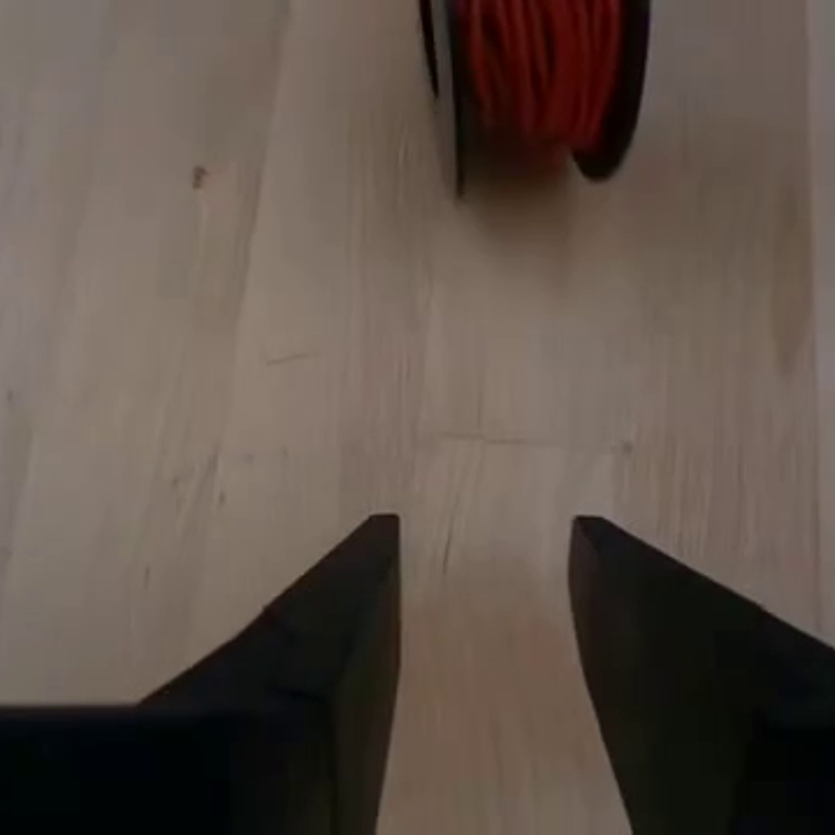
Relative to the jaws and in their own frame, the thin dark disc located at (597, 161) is 2.7 centimetres to the right, 5.4 centimetres up and 7.2 centimetres forward.
